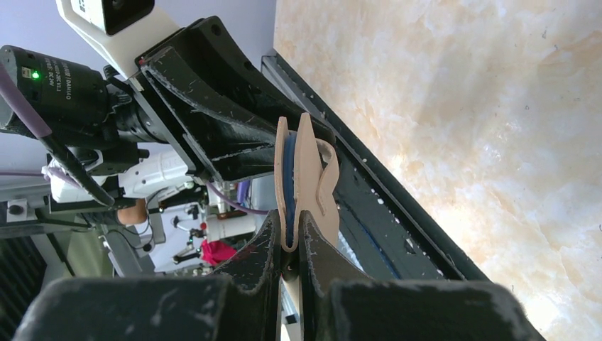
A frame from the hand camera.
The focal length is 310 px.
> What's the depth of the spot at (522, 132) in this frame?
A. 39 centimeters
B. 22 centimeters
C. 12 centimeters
B
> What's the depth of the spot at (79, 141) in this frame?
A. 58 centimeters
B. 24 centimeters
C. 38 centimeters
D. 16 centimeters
B
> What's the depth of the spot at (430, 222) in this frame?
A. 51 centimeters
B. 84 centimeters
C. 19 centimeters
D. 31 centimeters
D
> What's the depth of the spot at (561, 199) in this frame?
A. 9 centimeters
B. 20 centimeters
B
